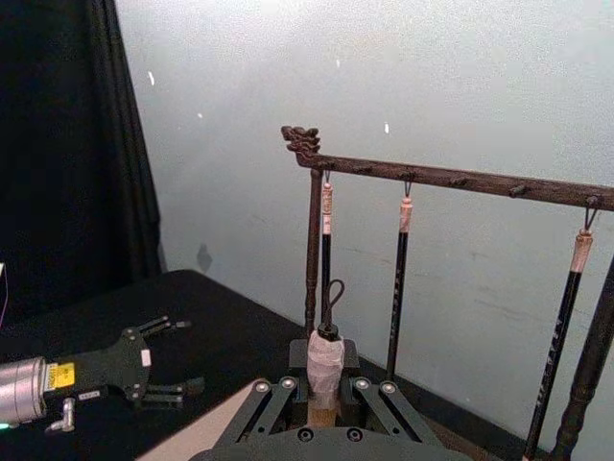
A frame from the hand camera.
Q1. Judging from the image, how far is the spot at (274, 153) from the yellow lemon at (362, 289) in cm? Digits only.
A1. no yellow lemon visible

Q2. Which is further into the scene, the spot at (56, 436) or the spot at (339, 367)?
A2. spot at (56, 436)

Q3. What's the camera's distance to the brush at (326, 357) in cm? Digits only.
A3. 13.6

